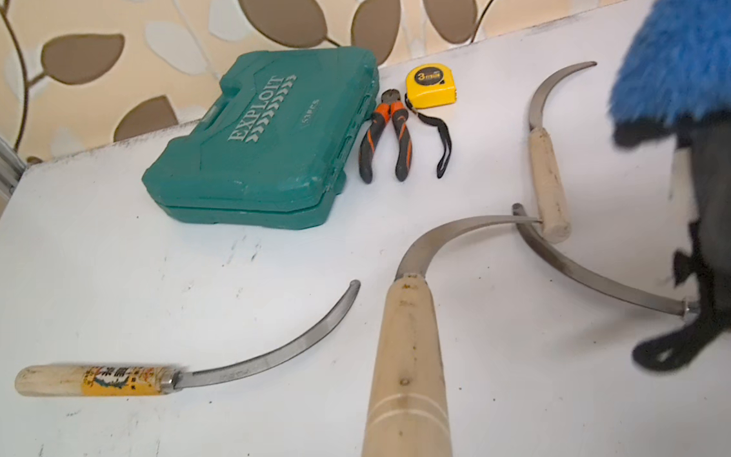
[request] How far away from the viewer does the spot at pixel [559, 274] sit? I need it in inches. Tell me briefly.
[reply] Roughly 13.3 inches.
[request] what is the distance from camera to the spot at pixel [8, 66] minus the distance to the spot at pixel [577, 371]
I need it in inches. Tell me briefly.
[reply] 12.5 inches behind.
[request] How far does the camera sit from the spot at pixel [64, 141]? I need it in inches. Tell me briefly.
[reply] It's 26.3 inches away.
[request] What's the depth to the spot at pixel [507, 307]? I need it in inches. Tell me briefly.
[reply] Approximately 13.0 inches.
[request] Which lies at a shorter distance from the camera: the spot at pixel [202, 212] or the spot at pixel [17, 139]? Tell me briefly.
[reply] The spot at pixel [202, 212].
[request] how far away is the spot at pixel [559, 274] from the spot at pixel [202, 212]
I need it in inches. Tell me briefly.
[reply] They're about 13.6 inches apart.
